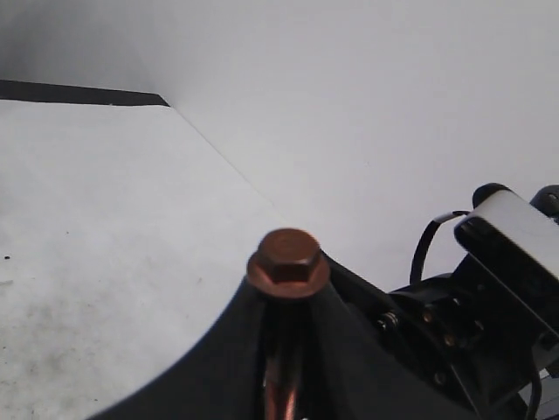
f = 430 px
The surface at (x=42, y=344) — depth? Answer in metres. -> 0.352 metres
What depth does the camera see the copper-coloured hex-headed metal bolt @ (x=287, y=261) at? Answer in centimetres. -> 9.6 centimetres
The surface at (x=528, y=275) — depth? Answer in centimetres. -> 16.5 centimetres
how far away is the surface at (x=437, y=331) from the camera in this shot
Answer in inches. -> 7.0 inches
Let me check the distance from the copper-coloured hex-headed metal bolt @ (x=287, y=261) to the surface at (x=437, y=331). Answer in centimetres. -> 11.0 centimetres
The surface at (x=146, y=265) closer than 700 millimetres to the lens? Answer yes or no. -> yes
